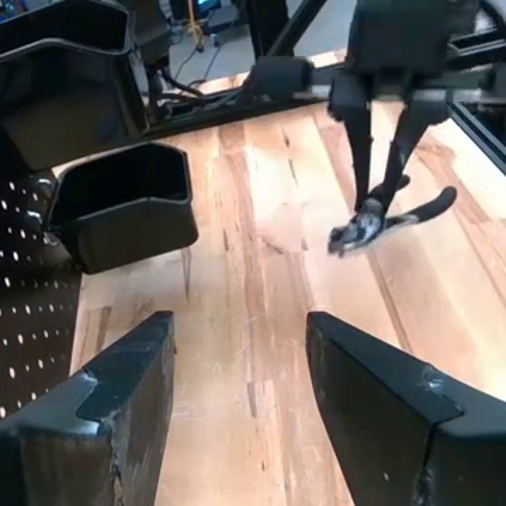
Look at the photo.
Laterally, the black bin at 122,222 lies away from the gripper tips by 3.0 inches left.
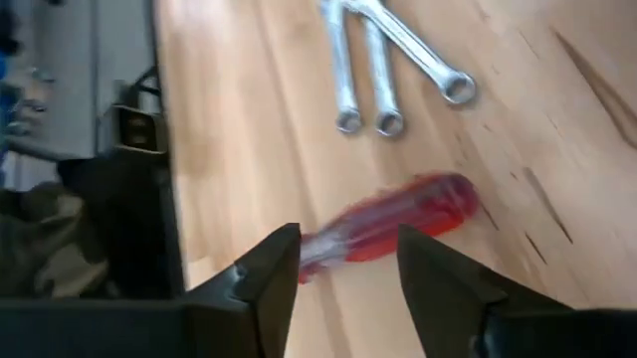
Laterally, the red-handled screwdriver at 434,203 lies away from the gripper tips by 1.7 inches right.
